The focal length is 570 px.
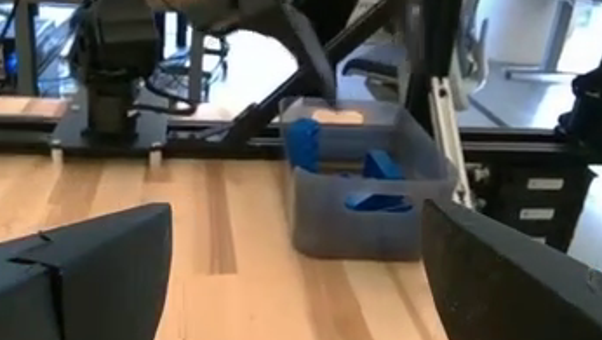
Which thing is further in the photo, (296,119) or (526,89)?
(526,89)

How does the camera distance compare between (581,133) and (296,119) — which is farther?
(581,133)

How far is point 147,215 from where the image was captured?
9.4 centimetres

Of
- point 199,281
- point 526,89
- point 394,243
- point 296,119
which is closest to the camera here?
point 199,281

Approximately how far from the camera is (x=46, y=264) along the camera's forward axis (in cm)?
6.1

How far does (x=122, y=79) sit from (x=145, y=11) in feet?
0.261

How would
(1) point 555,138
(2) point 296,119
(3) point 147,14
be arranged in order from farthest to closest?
(1) point 555,138, (2) point 296,119, (3) point 147,14

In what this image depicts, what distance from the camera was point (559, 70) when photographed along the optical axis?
3.960 m

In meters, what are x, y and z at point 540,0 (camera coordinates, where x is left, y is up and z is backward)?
(-1.587, 1.134, -3.852)

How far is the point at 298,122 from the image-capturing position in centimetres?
62.2

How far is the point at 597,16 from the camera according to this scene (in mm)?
3805

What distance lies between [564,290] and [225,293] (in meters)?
0.387

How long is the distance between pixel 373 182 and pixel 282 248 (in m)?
0.102

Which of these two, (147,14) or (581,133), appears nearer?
(147,14)

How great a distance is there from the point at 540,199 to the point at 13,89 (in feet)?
7.516

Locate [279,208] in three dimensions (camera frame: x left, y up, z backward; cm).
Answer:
(2.3, -3.7, -56.9)

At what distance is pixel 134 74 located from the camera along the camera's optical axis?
59.3 centimetres

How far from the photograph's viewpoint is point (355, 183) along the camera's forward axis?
47.0cm

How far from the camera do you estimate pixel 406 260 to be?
50.9cm

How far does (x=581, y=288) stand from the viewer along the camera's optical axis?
7.4 centimetres

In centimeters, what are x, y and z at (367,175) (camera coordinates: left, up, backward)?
(-7.0, -0.5, -62.0)

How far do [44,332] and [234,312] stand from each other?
1.231 feet

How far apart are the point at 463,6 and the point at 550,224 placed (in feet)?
1.021
